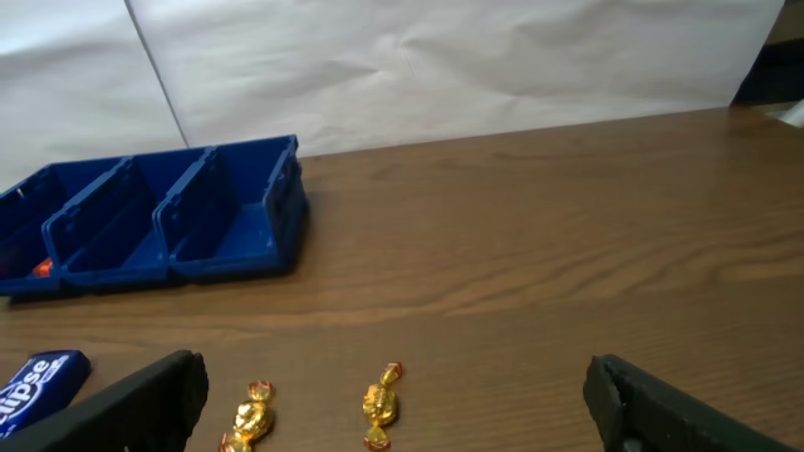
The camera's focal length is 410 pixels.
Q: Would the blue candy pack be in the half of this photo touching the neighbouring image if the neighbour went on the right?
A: no
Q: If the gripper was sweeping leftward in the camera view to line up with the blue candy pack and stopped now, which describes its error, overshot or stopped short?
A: stopped short
